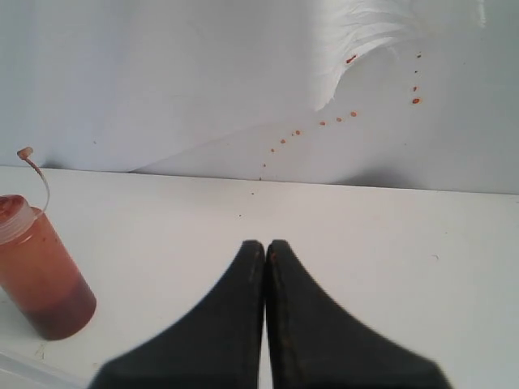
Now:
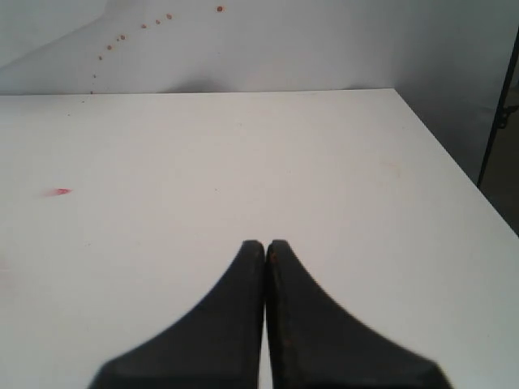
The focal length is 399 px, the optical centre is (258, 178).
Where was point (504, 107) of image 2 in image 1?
out of view
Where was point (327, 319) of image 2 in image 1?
on the gripper
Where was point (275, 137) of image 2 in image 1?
[486, 290]
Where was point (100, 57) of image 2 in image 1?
[273, 150]
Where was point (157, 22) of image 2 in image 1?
[338, 119]
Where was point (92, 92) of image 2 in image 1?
[260, 179]
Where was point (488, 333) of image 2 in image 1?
out of view
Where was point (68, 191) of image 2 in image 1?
hidden
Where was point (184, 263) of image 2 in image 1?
out of view
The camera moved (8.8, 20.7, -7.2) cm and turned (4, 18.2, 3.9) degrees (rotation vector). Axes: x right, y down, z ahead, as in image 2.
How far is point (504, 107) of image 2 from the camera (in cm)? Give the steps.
Match in image 1: out of view, so can't triangulate
Depth by eye ~ 71.8 cm
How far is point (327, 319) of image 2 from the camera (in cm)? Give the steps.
Match in image 1: it moves with the camera, so can't triangulate
Depth by eye ~ 7.3 cm
